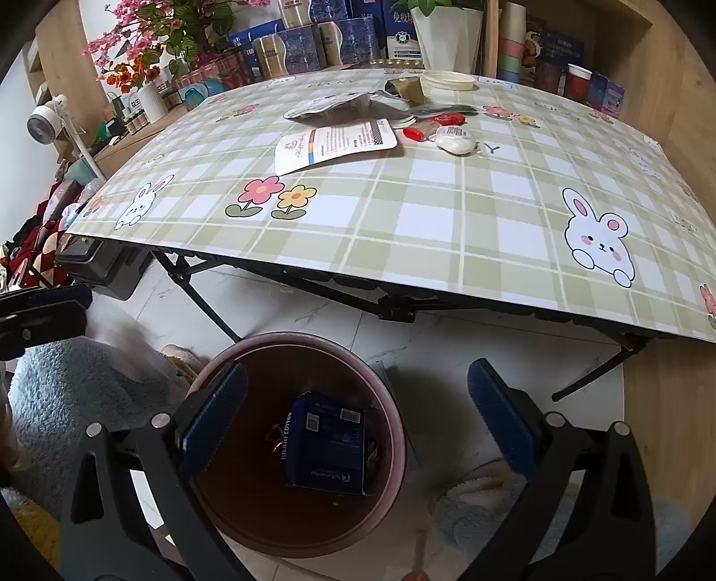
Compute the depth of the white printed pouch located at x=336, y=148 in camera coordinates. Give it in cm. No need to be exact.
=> 22 cm, roughly.
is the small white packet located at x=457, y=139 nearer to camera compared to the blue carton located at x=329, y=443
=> Yes
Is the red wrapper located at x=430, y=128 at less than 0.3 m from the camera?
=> Yes
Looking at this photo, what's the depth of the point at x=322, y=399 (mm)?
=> 420 mm from the camera.
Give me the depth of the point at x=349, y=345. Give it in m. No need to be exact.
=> Estimated at 0.66 m.
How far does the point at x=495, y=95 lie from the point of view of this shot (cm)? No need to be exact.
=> It's roughly 33 cm from the lens.
